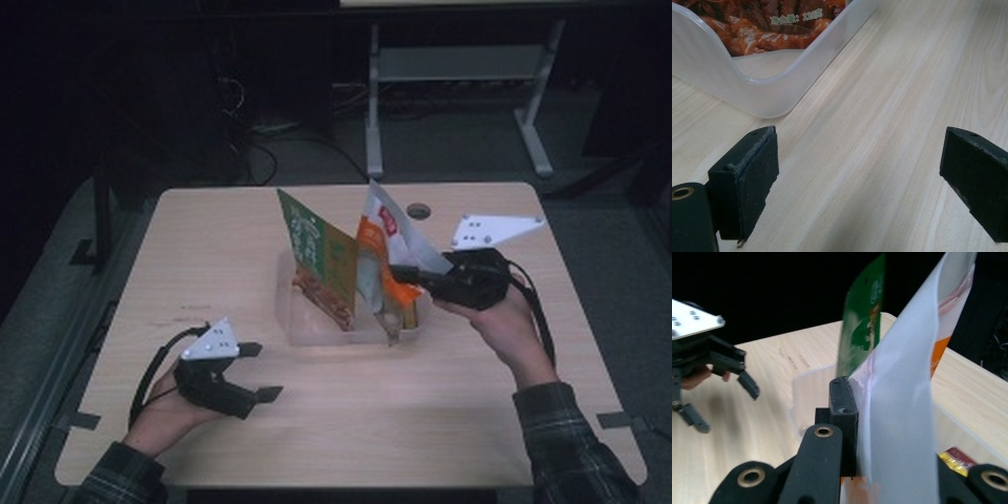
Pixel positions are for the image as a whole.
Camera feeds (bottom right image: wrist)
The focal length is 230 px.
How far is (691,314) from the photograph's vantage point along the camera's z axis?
9.50 inches

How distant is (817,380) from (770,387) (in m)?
0.142

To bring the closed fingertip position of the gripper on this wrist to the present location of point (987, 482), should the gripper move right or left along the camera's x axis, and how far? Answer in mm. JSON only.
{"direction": "right", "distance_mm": 33}

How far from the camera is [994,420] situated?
36.9cm

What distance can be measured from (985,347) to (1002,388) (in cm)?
107.3

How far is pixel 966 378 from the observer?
0.450 metres

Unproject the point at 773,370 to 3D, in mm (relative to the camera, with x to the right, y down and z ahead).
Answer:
(-136, -16, 459)

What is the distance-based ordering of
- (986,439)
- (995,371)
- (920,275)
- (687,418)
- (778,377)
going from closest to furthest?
(687,418) → (986,439) → (778,377) → (920,275) → (995,371)

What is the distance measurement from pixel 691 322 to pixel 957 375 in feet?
1.477

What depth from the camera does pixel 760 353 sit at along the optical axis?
1.665ft

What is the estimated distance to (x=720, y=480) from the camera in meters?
0.278

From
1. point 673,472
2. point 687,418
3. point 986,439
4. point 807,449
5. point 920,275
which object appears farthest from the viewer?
point 920,275

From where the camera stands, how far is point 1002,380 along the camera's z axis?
44.7 centimetres

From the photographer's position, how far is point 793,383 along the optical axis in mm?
297

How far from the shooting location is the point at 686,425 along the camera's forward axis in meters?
0.344

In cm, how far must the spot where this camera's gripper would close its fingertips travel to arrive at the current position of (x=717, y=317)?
21.4

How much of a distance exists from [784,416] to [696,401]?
0.549 feet

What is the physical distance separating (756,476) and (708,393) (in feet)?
1.342

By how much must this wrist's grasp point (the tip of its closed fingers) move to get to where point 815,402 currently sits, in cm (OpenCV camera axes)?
(-3.8, 2.9, 21.9)

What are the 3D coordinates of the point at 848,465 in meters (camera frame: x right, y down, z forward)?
(0.003, 0.030, 0.079)

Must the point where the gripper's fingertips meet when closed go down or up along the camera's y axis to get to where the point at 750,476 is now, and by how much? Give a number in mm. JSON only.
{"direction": "down", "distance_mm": 19}

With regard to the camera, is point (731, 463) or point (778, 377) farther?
point (778, 377)

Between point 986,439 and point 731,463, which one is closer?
point 731,463

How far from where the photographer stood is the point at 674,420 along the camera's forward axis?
352 millimetres

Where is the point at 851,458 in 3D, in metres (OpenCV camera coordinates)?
(0.004, 0.028, 0.079)

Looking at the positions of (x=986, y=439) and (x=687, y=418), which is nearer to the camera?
(x=687, y=418)

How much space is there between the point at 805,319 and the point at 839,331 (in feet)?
1.308
